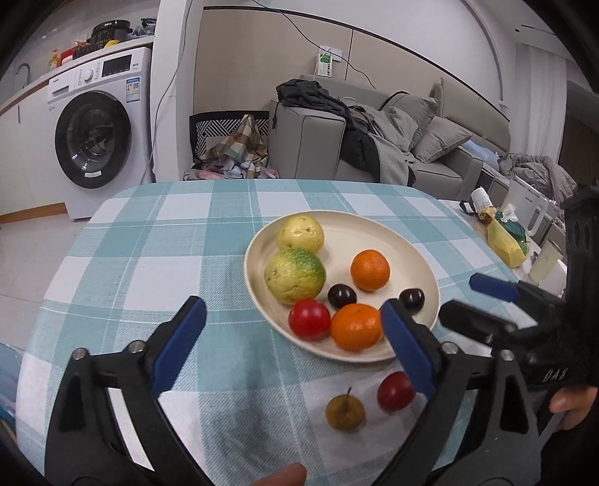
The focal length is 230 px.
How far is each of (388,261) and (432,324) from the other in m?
0.108

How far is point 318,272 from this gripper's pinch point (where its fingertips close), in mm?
49

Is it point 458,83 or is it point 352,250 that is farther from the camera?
point 458,83

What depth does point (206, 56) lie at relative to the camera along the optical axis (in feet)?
3.451

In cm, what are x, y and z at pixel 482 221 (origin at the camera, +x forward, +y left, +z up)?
(61.0, -66.9, 5.0)

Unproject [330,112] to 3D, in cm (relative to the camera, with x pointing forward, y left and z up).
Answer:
(83.9, -15.4, 50.3)

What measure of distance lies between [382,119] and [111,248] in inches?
52.34

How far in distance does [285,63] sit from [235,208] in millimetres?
1416

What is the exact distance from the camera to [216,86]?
3.955 feet

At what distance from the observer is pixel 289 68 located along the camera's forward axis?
124.3 centimetres

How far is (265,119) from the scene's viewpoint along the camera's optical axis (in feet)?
4.582

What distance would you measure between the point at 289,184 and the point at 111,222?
1.004 feet

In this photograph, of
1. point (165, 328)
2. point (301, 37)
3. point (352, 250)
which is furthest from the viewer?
point (301, 37)

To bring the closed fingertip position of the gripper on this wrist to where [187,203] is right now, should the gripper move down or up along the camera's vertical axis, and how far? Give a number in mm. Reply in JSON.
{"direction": "up", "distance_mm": 82}

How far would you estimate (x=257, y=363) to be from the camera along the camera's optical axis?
0.151 meters

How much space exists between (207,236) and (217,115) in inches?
52.64

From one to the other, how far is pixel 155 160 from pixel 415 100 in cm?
150.0

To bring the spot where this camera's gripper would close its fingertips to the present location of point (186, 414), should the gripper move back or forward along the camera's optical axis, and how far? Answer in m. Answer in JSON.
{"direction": "back", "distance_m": 0.024}

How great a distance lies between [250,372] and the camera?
0.143m

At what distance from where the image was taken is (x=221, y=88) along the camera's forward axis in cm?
122.3

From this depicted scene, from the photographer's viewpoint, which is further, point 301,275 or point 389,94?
point 389,94

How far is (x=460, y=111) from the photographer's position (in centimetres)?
157.6

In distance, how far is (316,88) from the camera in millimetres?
836

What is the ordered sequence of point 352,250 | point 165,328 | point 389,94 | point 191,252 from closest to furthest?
point 165,328, point 191,252, point 352,250, point 389,94

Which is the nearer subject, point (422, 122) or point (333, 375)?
point (333, 375)

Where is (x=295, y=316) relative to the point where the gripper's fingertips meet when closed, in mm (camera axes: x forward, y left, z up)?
(26, -2, -22)

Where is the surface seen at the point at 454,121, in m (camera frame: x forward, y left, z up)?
(1.619, -1.558, 1.100)
